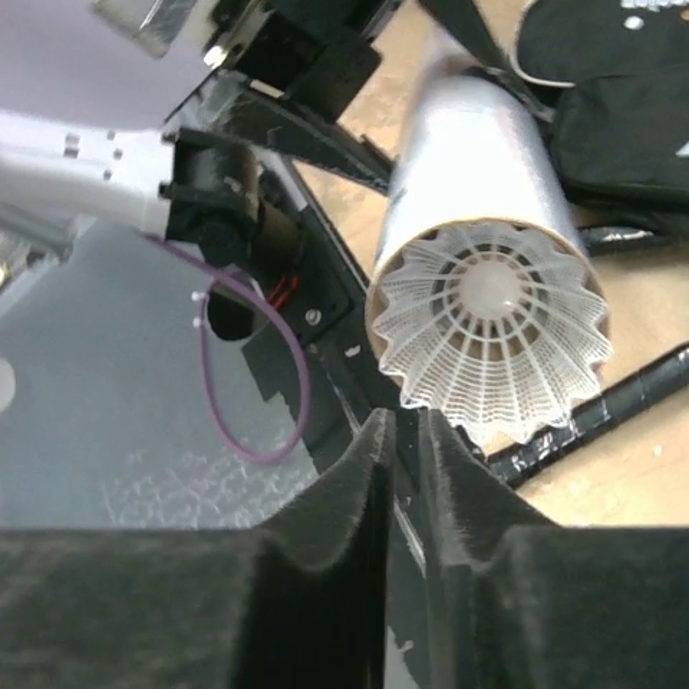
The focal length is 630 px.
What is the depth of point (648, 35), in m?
0.459
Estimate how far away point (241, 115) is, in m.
0.242
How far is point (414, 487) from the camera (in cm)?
46.3
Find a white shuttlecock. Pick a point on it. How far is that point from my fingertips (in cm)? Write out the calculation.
Where the fingertips would meet: pixel (406, 418), depth ≈ 15.0 cm
White shuttlecock: pixel (488, 322), depth ≈ 17.7 cm
Forward = object depth − fingertip depth = 17.7 − 15.0 = 2.7 cm
Right of the fingertips ≈ 2.3 cm
Down from the fingertips ≈ -2.4 cm
Distance = √(forward² + right² + down²) = √(2.7² + 2.3² + (-2.4)²) = 4.3 cm
